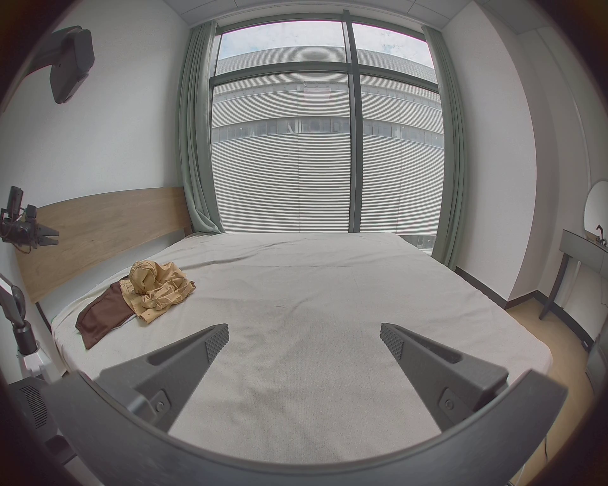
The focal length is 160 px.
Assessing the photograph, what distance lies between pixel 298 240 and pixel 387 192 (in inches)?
36.63

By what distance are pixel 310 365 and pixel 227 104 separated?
2.001 metres

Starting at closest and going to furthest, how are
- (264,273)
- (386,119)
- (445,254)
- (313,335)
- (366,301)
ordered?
(313,335) < (366,301) < (264,273) < (386,119) < (445,254)

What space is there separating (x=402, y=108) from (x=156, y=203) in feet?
7.689

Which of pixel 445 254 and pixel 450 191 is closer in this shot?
pixel 450 191

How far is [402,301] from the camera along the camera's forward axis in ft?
1.642

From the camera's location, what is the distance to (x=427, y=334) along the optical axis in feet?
1.131

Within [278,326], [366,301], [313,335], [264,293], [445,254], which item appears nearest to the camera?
[313,335]

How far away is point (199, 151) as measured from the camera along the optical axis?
1.192 m

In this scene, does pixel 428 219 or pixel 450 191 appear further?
pixel 428 219

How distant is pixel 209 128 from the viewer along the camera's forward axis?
3.893ft

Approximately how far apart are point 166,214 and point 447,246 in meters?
2.650

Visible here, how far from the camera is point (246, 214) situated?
1500 millimetres

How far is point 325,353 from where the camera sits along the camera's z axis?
1.121 ft

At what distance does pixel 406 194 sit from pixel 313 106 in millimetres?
1200

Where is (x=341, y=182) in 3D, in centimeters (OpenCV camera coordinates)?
(34.4, -56.3, 145.4)

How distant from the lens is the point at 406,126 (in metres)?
1.177

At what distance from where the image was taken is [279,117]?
1266 millimetres

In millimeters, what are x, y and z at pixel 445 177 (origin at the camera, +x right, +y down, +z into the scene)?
(1354, -627, 1202)

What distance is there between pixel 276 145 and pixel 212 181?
2.183 ft

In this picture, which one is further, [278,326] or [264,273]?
[264,273]

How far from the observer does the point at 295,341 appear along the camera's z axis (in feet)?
1.254

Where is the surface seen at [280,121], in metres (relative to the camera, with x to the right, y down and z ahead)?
(-0.215, -1.109, 1.278)
